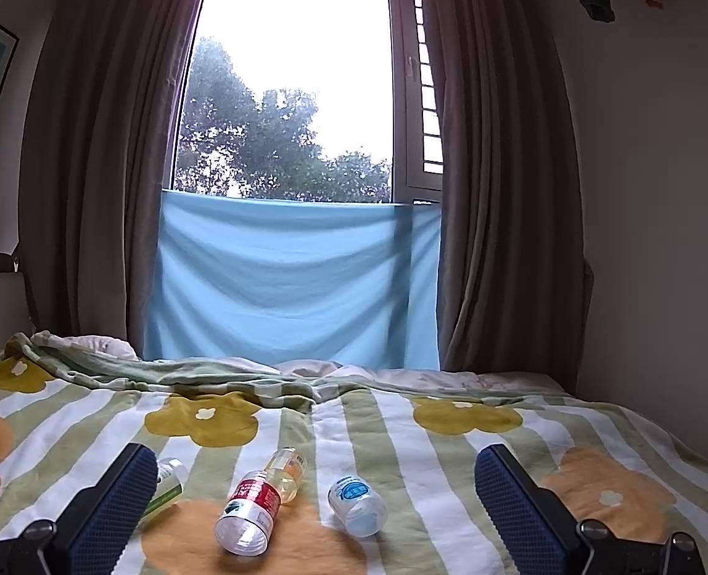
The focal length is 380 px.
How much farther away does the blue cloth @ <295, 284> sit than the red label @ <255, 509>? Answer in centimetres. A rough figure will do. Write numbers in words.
ninety-four centimetres
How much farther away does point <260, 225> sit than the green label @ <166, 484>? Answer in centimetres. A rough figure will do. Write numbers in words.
eighty-nine centimetres
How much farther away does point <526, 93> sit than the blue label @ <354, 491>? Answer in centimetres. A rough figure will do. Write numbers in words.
eighty centimetres
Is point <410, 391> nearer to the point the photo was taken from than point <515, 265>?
yes
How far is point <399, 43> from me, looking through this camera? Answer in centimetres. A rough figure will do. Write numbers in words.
one hundred thirty-four centimetres
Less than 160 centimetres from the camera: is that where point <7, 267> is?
yes
